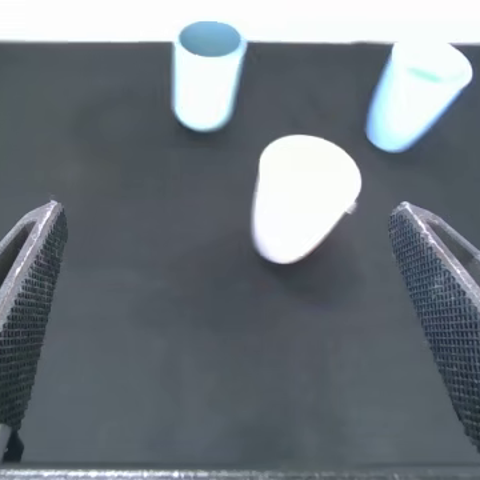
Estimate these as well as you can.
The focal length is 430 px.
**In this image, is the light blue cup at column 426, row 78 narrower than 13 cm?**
Yes.

